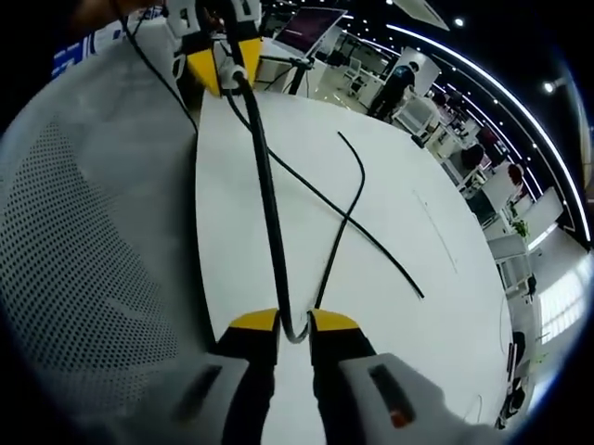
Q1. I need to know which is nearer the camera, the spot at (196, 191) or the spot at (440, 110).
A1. The spot at (196, 191)

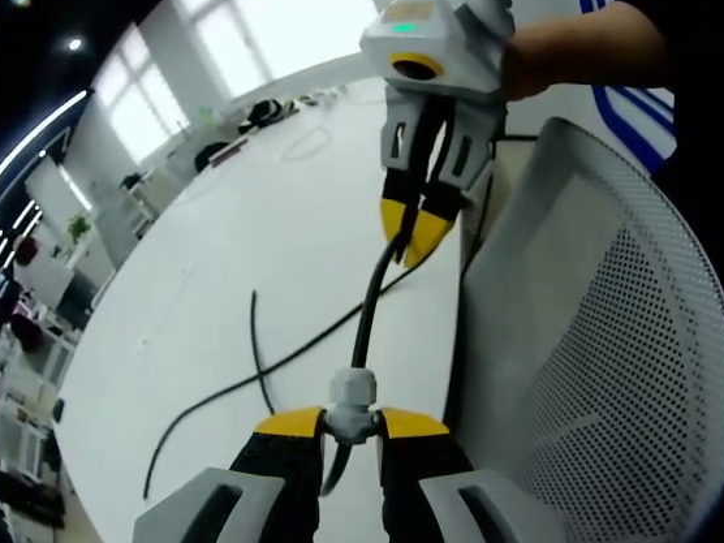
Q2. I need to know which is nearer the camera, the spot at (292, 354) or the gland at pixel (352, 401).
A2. The gland at pixel (352, 401)

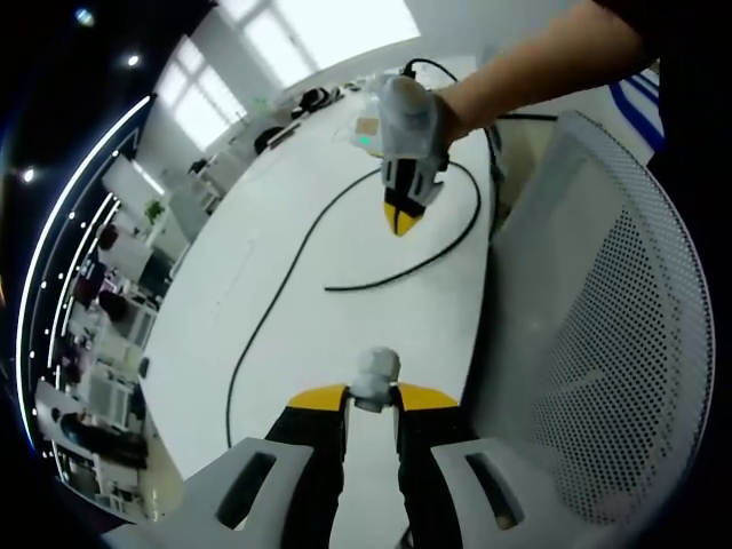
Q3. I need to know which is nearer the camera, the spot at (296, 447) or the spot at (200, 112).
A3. The spot at (296, 447)

